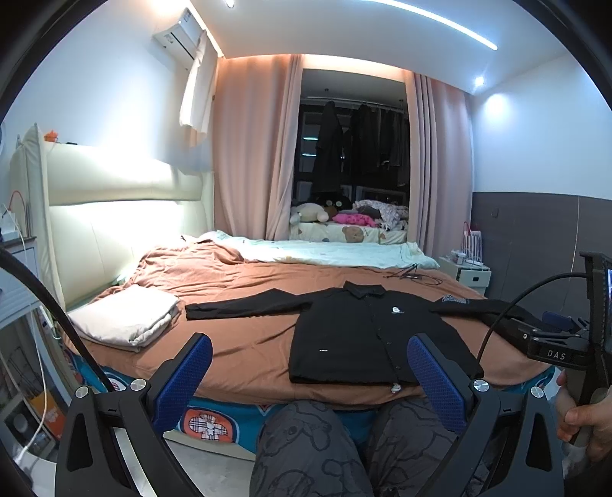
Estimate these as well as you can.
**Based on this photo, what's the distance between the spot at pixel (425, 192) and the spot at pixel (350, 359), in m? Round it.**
Estimated: 1.92 m.

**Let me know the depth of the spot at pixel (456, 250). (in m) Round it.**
Roughly 2.00 m from the viewpoint.

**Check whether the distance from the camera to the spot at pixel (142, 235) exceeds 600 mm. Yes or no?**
yes

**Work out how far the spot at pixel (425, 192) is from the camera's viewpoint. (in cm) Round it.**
The camera is 191 cm from the spot at pixel (425, 192).

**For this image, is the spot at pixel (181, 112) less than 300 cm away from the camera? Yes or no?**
yes

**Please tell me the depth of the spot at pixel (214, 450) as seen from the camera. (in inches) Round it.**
Somewhere near 17 in.

